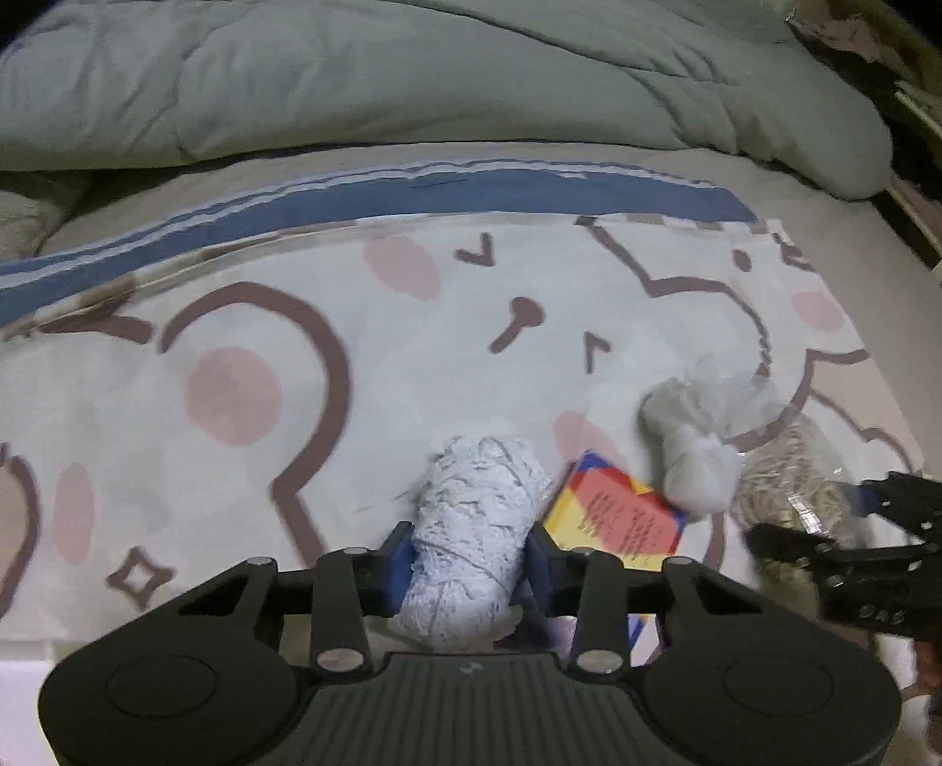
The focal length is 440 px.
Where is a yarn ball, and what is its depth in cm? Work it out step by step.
Location: (471, 530)
Opposite edges: (414, 530), (522, 555)
Apparent size = √((522 - 414)² + (555 - 530)²) = 111 px
Actual size ≈ 3.5 cm
Depth = focal length · actual size / apparent size = 440 · 3.5 / 111 = 13.9 cm
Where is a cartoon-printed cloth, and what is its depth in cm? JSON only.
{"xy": [411, 353], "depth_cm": 19.4}
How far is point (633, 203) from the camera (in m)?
0.299
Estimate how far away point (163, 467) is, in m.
0.158
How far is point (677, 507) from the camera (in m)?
0.181
